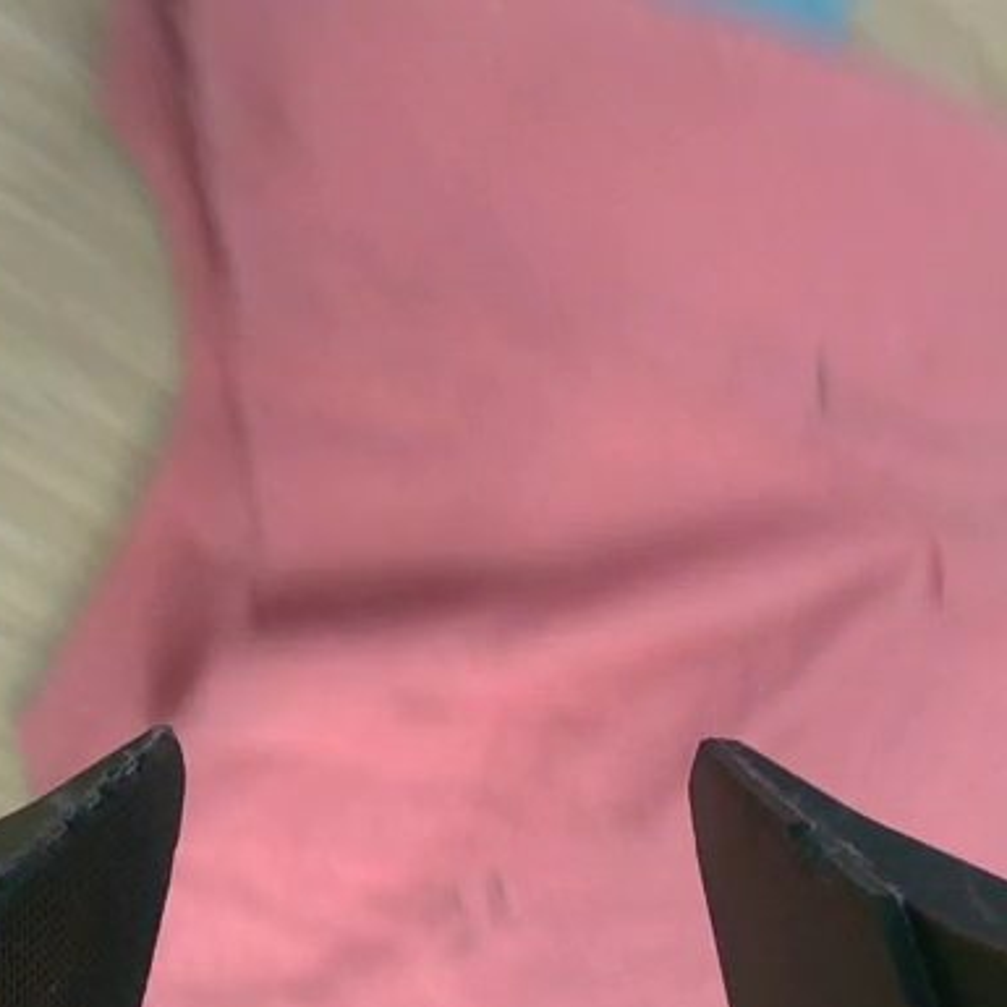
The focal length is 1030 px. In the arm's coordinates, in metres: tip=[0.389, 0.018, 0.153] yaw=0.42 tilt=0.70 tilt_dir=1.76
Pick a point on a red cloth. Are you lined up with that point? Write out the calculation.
Red cloth: pixel (670, 385)
Where the gripper would land if lowered straight down: (353, 602)
Error right in the image ≈ 0.087 m
Error up in the image ≈ 0.058 m
Image right, in the arm's axes = (cos(yaw), sin(yaw)) = (cos(0.42), sin(0.42)) = (0.913, 0.408)
Image up, in the arm's axes = (-sin(yaw), cos(yaw)) = (-0.408, 0.913)
Move = error right * image right + error up * image up = 0.087 * (0.913, 0.408) + 0.058 * (-0.408, 0.913) = (0.056, 0.088) m
Target = tip + move = (0.389, 0.018) + (0.056, 0.088) = (0.445, 0.106) m
Length of the move = sqrt(0.056^2 + 0.088^2) = 0.104 m
Lined up (within 0.02 m)? 0.104 >= 0.02, so no
